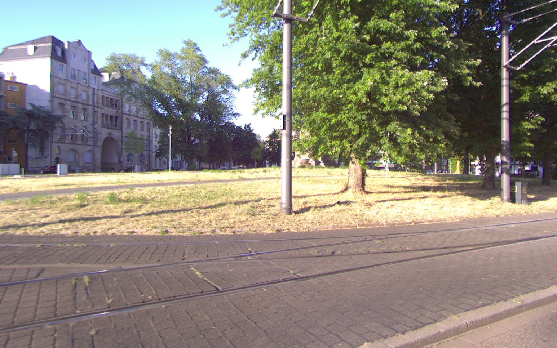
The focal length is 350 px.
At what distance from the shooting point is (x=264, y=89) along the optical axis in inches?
640

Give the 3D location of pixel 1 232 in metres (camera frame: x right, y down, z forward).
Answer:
(-5.52, 1.13, 6.78)

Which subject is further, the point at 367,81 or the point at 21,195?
the point at 21,195

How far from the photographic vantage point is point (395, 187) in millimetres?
17510

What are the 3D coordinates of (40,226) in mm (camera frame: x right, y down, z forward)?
(-5116, 1089, 7364)

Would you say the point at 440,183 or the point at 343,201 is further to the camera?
the point at 440,183

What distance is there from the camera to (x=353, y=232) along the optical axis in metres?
7.95

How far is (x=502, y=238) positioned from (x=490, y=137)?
476 inches

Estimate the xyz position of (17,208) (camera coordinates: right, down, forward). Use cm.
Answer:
(-740, 95, 967)

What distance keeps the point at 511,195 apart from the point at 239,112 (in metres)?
55.0

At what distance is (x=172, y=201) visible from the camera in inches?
430

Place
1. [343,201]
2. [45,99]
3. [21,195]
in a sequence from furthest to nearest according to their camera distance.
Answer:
[45,99], [21,195], [343,201]

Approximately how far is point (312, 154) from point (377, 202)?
14.1ft

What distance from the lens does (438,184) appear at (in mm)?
20654

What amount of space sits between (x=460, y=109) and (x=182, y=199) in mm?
13483

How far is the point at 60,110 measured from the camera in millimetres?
64378

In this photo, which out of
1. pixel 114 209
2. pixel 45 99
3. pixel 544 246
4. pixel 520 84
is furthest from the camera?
pixel 45 99

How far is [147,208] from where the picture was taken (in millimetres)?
9688

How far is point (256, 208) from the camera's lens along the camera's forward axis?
9.82 metres

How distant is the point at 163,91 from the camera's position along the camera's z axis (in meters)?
53.5

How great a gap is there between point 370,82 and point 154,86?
4949cm

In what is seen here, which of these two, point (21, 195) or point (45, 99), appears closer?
point (21, 195)

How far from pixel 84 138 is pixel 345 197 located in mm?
72081
